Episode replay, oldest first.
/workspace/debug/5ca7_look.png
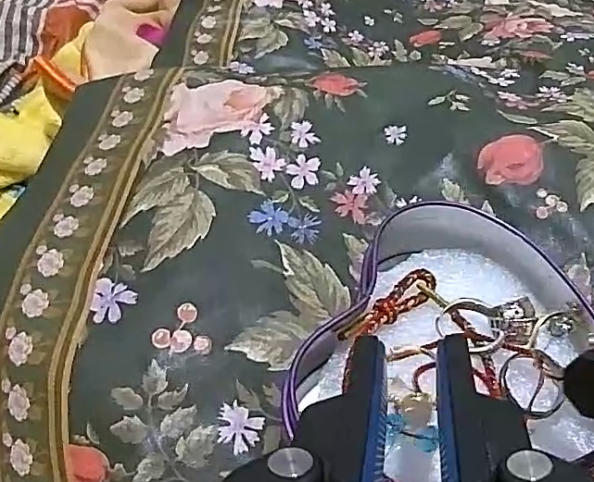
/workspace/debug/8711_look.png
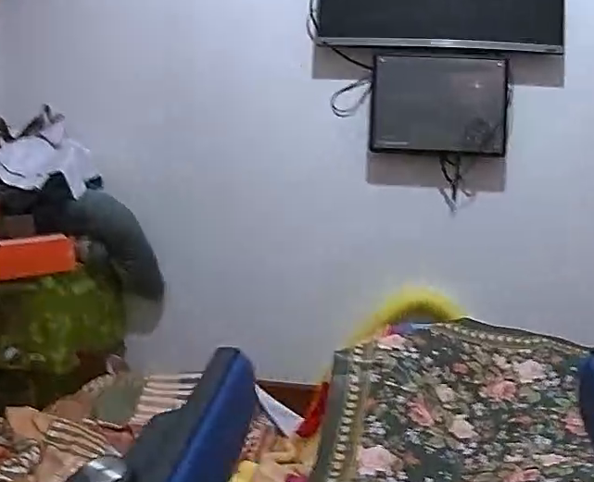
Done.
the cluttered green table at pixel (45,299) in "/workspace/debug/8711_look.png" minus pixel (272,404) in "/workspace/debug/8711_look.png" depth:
32.2 cm.
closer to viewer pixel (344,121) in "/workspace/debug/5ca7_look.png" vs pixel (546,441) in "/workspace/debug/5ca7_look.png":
Pixel (546,441) in "/workspace/debug/5ca7_look.png".
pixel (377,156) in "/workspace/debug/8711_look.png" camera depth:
167.1 cm.
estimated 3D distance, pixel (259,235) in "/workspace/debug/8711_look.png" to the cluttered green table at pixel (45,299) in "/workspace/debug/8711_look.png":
69.8 cm.
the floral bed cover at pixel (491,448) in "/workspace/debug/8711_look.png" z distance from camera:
77.1 cm.
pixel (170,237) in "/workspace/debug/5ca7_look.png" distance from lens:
19.9 cm.
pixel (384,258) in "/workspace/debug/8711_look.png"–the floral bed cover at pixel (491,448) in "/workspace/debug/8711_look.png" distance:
97.9 cm.
